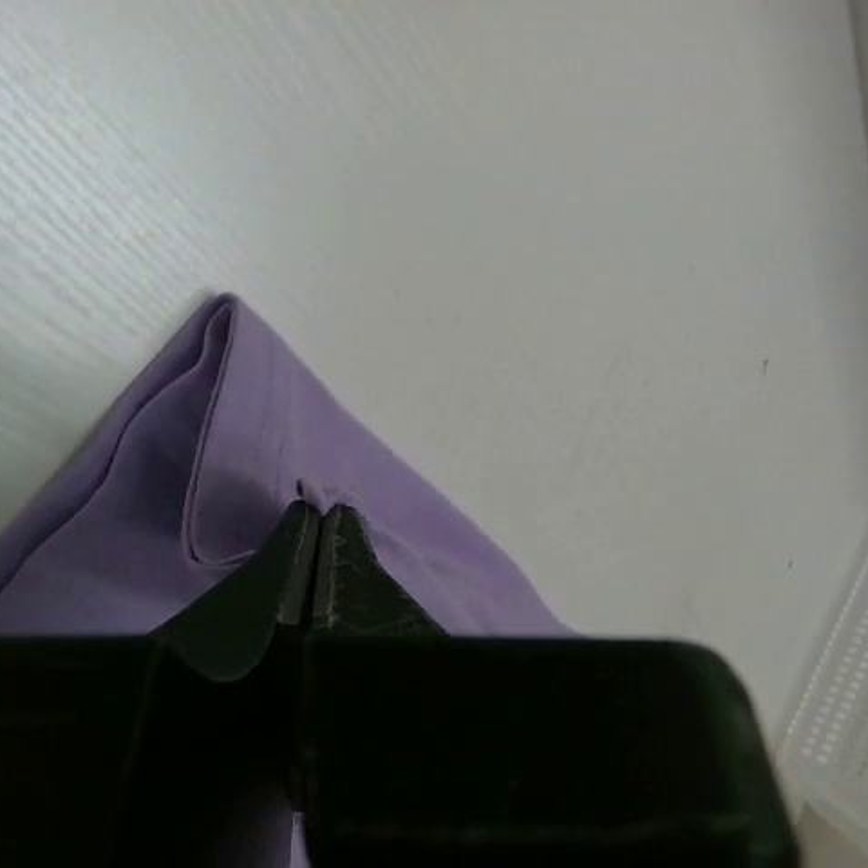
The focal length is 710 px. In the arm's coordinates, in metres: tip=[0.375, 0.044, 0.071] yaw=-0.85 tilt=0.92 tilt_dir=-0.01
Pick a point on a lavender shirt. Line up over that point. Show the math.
Lavender shirt: at (219, 452)
Spot straight below the gripper: (197, 465)
Error right in the image ≈ 0.008 m
Error up in the image ≈ 0.003 m
Image right, in the arm's axes = (cos(yaw), sin(yaw)) = (cos(-0.85), sin(-0.85)) = (0.660, -0.751)
Image up, in the arm's axes = (-sin(yaw), cos(yaw)) = (0.751, 0.660)
Move = error right * image right + error up * image up = 0.008 * (0.660, -0.751) + 0.003 * (0.751, 0.660) = (0.008, -0.004) m
New position = tip + move = (0.375, 0.044) + (0.008, -0.004) = (0.383, 0.040) m
Distance to move = sqrt(0.008^2 + (-0.004)^2) = 0.009 m
Lined up before moving (within 0.02 m)? 0.009 < 0.02, so yes
